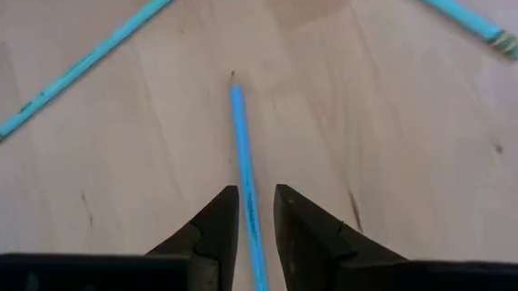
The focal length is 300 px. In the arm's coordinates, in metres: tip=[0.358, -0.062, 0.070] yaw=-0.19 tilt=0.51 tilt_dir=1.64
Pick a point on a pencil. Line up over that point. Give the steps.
Pencil: at (242, 155)
Where the gripper would land: (262, 196)
Offset right in the picture: about -0.012 m
Offset up in the picture: about 0.025 m
Picture right, in the arm's axes = (cos(yaw), sin(yaw)) = (cos(-0.19), sin(-0.19)) = (0.982, -0.189)
Picture up, in the arm's axes = (-sin(yaw), cos(yaw)) = (0.189, 0.982)
Move = offset right * picture right + offset up * picture up = -0.012 * (0.982, -0.189) + 0.025 * (0.189, 0.982) = (-0.007, 0.027) m
Goal = tip + move = (0.358, -0.062) + (-0.007, 0.027) = (0.351, -0.035) m
Length of the move = sqrt((-0.007)^2 + 0.027^2) = 0.028 m
Already lined up (within 0.02 m)? 0.028 >= 0.02, so no
